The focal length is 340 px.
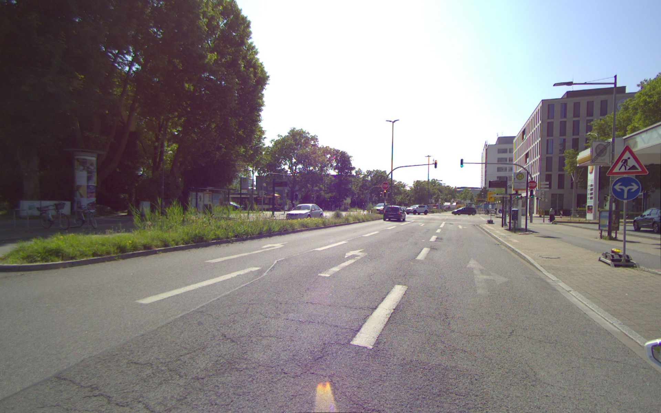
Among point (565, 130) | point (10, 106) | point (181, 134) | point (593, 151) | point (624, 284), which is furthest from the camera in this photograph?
point (565, 130)

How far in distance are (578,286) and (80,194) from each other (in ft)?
87.3

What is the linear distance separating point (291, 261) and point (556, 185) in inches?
3495

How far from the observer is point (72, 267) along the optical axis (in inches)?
250

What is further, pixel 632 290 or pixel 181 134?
pixel 181 134

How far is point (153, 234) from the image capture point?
889cm

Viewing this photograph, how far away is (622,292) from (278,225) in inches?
452

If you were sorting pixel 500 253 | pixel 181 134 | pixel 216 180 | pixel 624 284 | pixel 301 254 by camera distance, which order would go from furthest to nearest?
pixel 216 180, pixel 181 134, pixel 500 253, pixel 301 254, pixel 624 284

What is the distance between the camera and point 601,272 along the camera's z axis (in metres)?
7.69

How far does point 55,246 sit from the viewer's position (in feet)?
22.2

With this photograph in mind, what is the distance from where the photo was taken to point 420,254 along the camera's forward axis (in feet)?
33.2

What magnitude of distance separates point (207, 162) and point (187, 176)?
2.82 metres

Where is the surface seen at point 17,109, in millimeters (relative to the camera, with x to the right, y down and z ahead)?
(-16931, -5138, 18165)

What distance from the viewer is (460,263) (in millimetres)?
8692

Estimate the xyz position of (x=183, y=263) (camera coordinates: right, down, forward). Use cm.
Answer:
(-315, 110, 714)

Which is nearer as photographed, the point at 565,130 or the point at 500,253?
the point at 500,253

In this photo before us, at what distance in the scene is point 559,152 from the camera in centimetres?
6925

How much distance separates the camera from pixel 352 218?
1025 inches

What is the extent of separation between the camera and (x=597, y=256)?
9.33 metres

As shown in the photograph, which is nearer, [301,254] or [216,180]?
[301,254]

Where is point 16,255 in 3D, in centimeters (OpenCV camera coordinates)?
(-612, 87, 655)

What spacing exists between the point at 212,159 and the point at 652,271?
3665cm

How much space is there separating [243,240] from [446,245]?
7.37 meters
